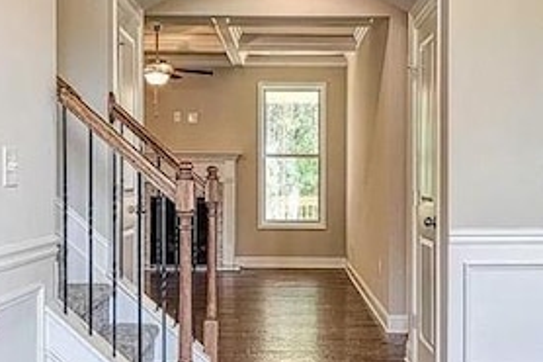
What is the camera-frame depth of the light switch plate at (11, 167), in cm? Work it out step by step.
Edges: (10, 145), (10, 189)
Actual span parallel to the image plane ≈ 13.9 cm
Span in pixels = 189 - 145 = 44 px
Focal length ≈ 830 px
Distance from the camera = focal length · actual span / span in pixels = 830 · 13.9 / 44 = 262.2 cm
